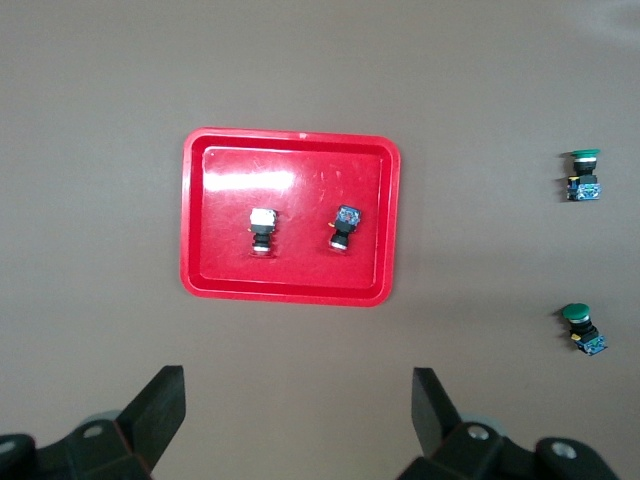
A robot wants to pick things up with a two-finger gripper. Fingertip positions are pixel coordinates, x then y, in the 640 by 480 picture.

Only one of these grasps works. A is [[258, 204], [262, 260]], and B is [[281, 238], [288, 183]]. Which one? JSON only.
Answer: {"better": "A", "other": "slips"}

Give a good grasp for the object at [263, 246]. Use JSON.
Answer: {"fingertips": [[248, 232], [281, 233]]}

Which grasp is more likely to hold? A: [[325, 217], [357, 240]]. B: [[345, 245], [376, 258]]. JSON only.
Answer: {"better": "A", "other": "finger_hits_object"}

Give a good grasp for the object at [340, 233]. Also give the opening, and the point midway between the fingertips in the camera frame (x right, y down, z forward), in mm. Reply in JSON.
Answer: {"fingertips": [[327, 222], [359, 233]], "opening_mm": 54, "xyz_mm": [32, -26, 621]}

